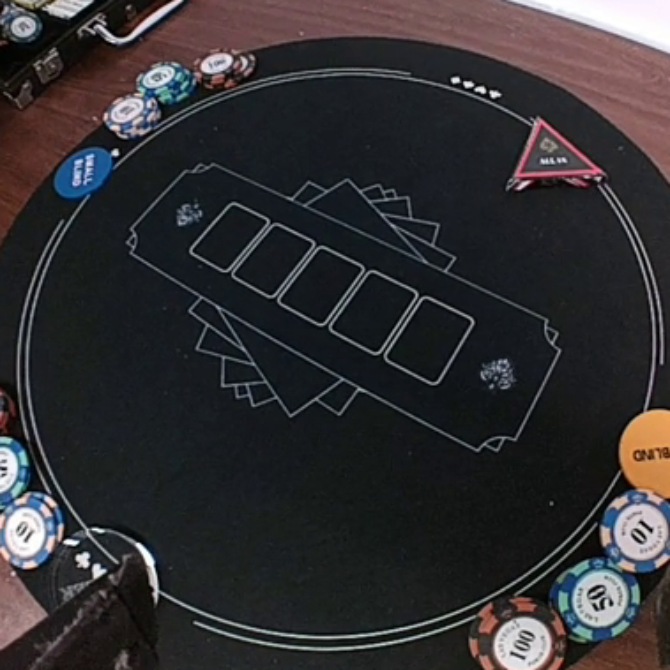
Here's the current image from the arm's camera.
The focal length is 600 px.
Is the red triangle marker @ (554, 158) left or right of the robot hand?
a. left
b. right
b. right
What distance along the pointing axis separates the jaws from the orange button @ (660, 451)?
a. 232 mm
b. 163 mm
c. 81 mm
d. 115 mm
b. 163 mm
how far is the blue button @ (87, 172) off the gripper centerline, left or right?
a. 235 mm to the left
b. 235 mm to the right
a. 235 mm to the left
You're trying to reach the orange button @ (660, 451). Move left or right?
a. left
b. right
b. right
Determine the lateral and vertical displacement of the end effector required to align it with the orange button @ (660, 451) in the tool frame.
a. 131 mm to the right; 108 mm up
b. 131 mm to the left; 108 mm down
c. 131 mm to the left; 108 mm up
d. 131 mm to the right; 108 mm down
d. 131 mm to the right; 108 mm down
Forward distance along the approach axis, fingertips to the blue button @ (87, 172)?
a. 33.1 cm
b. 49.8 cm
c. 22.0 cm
a. 33.1 cm
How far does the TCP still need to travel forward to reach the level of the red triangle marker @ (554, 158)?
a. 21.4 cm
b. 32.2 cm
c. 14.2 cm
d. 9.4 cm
b. 32.2 cm
